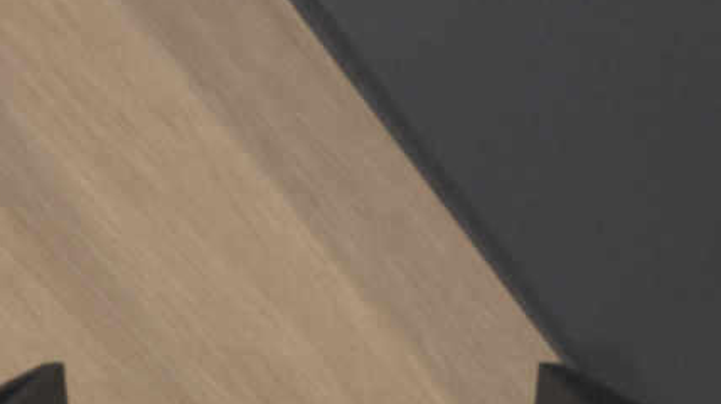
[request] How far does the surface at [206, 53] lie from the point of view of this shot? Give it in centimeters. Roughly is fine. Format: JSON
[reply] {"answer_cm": 91}
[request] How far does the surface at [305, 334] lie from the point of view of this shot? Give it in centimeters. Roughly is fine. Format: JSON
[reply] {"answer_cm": 103}
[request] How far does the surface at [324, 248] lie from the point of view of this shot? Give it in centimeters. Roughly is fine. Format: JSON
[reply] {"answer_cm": 100}
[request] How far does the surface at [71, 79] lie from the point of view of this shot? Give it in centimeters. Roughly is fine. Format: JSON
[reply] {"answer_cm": 90}
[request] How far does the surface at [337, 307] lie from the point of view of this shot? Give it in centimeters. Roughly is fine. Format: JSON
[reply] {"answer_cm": 102}
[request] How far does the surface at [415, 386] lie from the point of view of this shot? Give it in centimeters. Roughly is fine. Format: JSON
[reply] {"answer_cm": 107}
